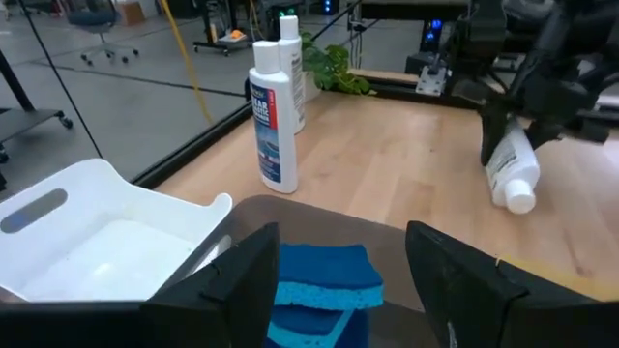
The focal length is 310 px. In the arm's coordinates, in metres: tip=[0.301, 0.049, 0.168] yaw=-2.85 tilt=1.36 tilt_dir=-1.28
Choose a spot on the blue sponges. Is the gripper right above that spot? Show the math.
Blue sponges: pixel (319, 280)
Going straight down, the gripper lands: below the image
Gap right in the image: about -0.005 m
Gap up in the image: about 0.050 m
Image right, in the arm's axes = (cos(yaw), sin(yaw)) = (cos(-2.85), sin(-2.85)) = (-0.958, -0.287)
Image up, in the arm's axes = (-sin(yaw), cos(yaw)) = (0.287, -0.958)
Move = gap right * image right + gap up * image up = -0.005 * (-0.958, -0.287) + 0.050 * (0.287, -0.958) = (0.019, -0.046) m
Target = tip + move = (0.301, 0.049) + (0.019, -0.046) = (0.320, 0.003) m
Distance to move = sqrt(0.019^2 + (-0.046)^2) = 0.050 m
Lined up (within 0.02 m)? 0.050 >= 0.02, so no
